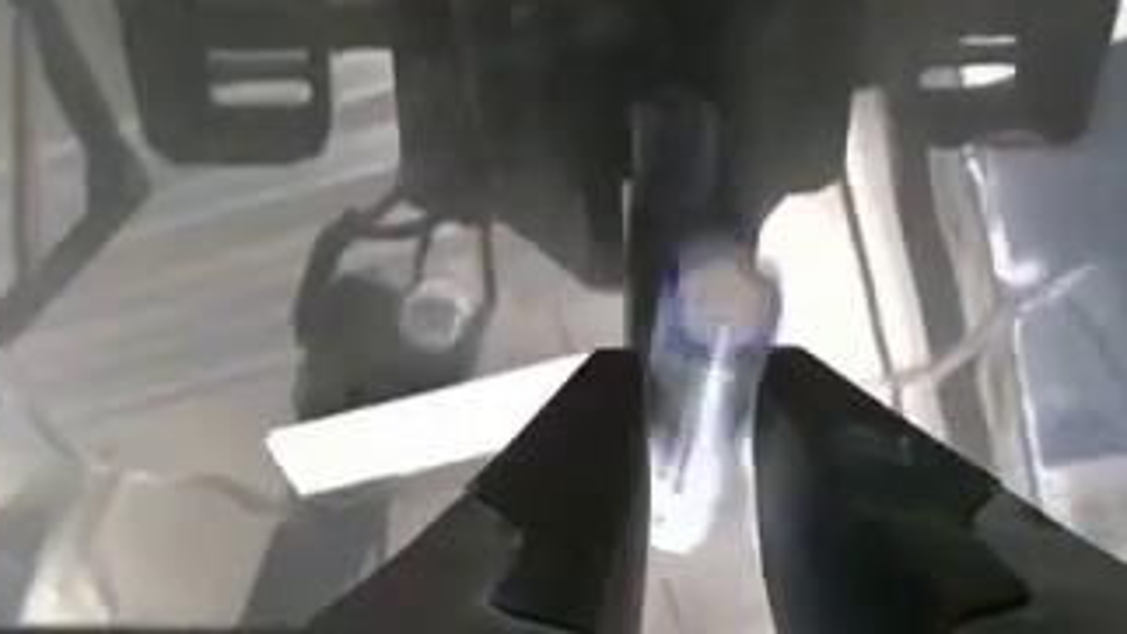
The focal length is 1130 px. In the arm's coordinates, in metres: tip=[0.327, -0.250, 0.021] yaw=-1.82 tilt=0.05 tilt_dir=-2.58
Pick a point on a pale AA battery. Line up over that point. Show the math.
Pale AA battery: at (698, 383)
Going straight down, the gripper lands at: (686, 366)
Gap right in the picture: about 0.002 m
Gap up in the picture: about -0.003 m
Picture right, in the arm's axes = (cos(yaw), sin(yaw)) = (cos(-1.82), sin(-1.82)) = (-0.247, -0.969)
Picture up, in the arm's axes = (-sin(yaw), cos(yaw)) = (0.969, -0.247)
Move = gap right * picture right + gap up * picture up = 0.002 * (-0.247, -0.969) + (-0.003) * (0.969, -0.247) = (-0.003, -0.001) m
New position = tip + move = (0.327, -0.250) + (-0.003, -0.001) = (0.324, -0.251) m
Distance to move = sqrt((-0.003)^2 + (-0.001)^2) = 0.003 m
Lined up already (within 0.02 m)? 0.003 < 0.02, so yes
